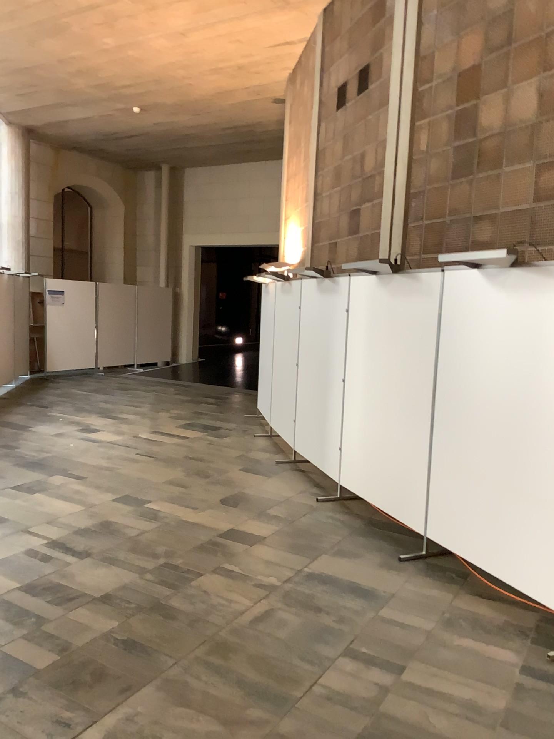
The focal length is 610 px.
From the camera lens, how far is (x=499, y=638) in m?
3.13

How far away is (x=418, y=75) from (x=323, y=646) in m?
4.05

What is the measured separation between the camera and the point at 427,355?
412 centimetres

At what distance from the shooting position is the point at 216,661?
2857 mm

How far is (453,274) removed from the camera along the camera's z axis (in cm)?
392

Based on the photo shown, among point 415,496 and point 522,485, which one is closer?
point 522,485

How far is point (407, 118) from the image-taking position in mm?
4785

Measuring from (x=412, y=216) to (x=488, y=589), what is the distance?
107 inches

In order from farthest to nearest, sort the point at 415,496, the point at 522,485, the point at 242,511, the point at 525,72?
the point at 242,511
the point at 415,496
the point at 525,72
the point at 522,485

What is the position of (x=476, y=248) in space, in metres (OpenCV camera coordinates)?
(1.33, -0.75, 4.08)

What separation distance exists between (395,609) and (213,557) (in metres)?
1.22

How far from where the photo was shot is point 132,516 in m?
4.59

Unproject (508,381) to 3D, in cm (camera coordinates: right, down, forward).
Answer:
(132, 11, 348)

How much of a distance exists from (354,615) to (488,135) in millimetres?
3074

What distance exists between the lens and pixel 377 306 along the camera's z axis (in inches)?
186

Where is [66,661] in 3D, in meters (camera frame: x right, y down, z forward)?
(-0.96, 1.37, 2.80)

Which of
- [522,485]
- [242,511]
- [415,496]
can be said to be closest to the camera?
[522,485]

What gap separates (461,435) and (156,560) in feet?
6.84

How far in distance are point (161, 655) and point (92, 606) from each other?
615 mm

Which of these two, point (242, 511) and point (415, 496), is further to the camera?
point (242, 511)

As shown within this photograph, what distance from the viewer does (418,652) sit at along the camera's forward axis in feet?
9.84

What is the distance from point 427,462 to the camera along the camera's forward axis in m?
4.16
